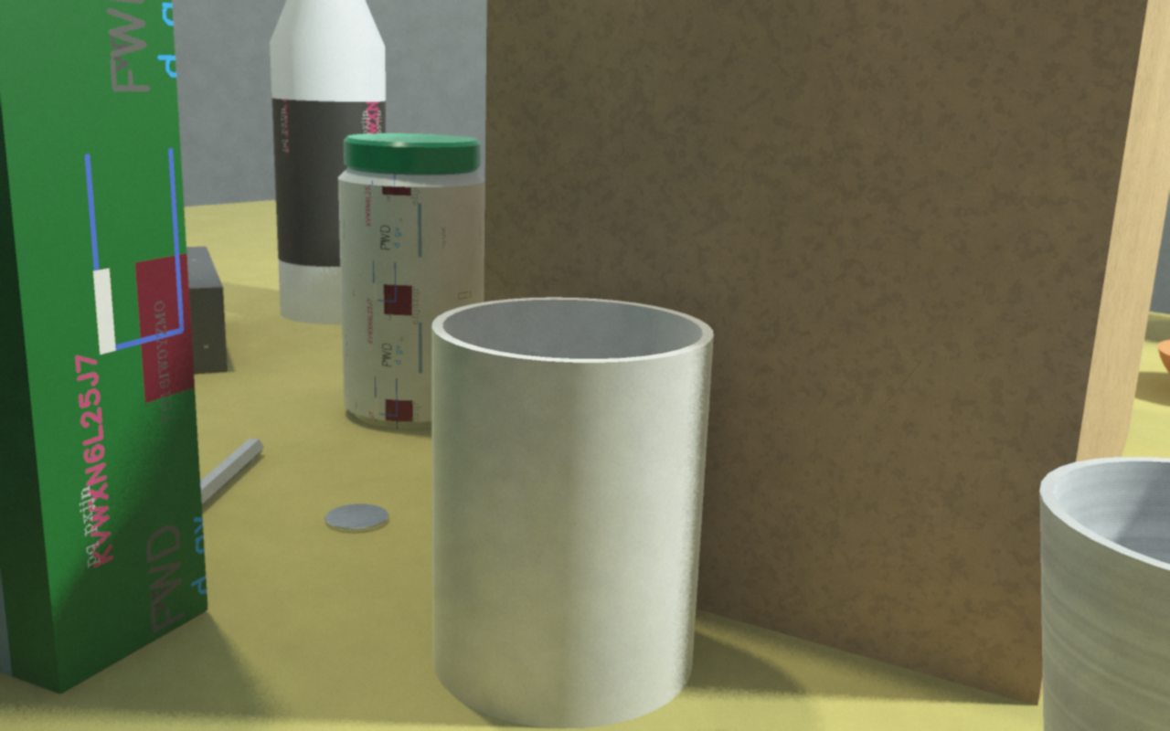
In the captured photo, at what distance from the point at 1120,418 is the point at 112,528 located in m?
0.403

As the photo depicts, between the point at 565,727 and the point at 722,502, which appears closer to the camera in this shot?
the point at 565,727

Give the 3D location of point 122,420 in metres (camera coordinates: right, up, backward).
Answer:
(-0.134, -0.016, -0.325)

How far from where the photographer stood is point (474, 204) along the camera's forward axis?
1.784 ft

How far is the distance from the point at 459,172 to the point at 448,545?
10.34 inches

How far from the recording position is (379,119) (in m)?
0.762

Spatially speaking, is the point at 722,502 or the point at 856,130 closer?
the point at 856,130

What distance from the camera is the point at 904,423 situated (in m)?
0.334

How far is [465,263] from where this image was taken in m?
0.545

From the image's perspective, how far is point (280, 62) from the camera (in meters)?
0.736

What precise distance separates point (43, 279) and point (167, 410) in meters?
0.061

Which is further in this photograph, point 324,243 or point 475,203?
point 324,243

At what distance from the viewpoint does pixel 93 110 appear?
0.301m

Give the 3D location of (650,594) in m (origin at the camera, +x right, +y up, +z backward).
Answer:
(0.018, -0.063, -0.310)

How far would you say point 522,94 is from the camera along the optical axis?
375 millimetres

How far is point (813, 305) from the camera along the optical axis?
0.340 meters

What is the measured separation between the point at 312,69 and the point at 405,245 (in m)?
0.258
